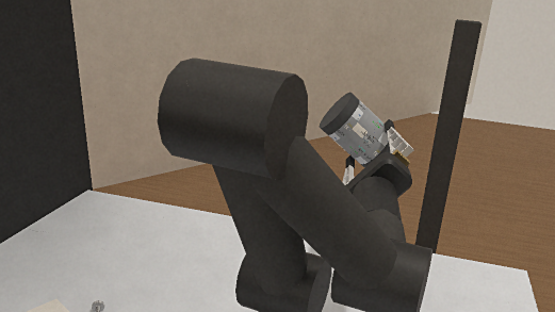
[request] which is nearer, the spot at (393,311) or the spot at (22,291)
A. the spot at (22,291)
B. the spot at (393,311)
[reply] B.
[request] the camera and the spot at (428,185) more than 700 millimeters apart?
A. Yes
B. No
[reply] A.
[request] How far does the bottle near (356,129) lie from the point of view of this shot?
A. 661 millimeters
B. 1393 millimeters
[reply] A.
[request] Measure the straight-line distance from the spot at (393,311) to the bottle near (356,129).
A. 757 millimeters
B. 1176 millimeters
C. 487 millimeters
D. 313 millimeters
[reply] D.
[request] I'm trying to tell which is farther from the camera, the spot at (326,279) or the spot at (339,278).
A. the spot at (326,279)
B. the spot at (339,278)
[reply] A.
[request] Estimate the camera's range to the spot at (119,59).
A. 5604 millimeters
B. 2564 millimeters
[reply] B.
